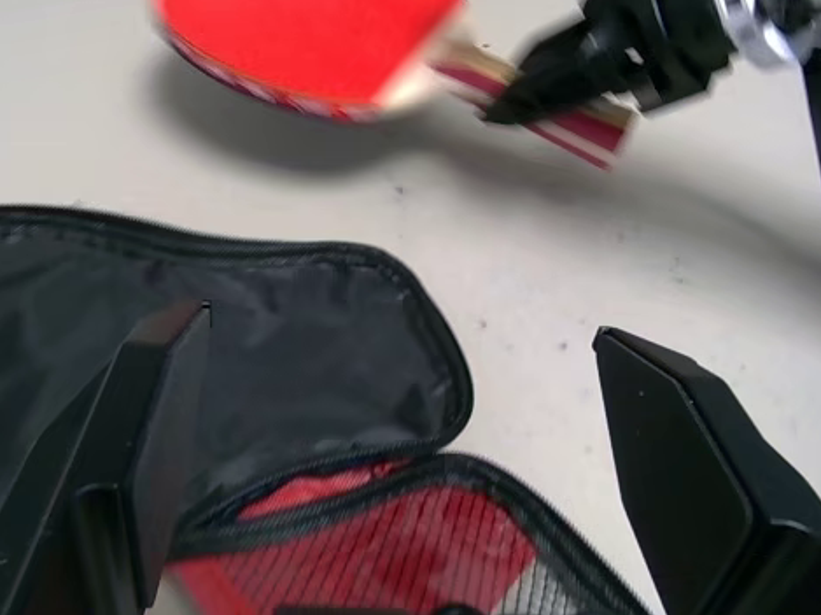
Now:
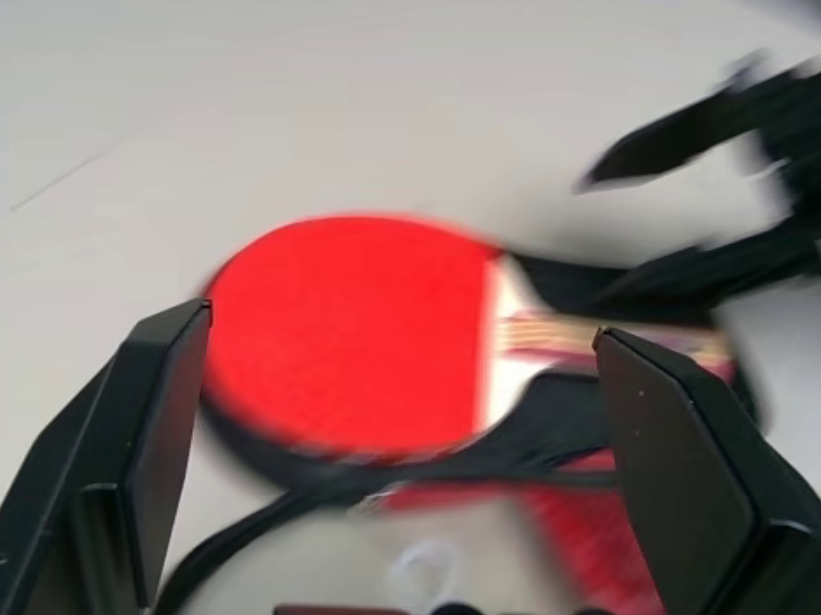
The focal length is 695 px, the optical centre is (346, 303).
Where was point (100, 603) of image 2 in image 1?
on the gripper
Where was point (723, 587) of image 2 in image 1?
on the gripper
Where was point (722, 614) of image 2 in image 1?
on the gripper
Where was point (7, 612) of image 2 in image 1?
on the gripper
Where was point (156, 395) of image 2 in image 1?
on the gripper
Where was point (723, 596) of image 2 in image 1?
on the gripper
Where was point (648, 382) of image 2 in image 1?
on the gripper
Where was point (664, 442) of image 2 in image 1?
on the gripper
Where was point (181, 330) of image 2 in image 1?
on the gripper
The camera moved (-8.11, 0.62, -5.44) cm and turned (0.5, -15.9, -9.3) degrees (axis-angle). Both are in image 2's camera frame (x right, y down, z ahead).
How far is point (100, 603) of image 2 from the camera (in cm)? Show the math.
Match in image 1: it moves with the camera, so can't triangulate
Depth by eye ≈ 8.4 cm
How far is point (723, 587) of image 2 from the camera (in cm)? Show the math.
Match in image 1: it moves with the camera, so can't triangulate
Depth by eye ≈ 8.4 cm
